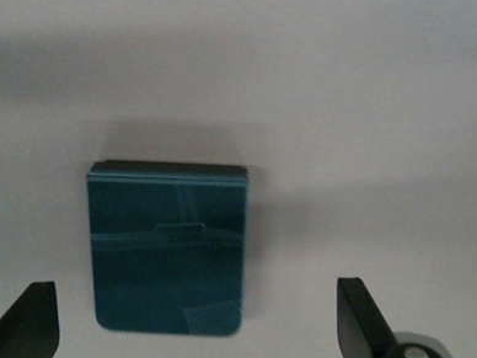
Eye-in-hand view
[request] What does the phone measure across (centimeters)?
[reply] 7 cm
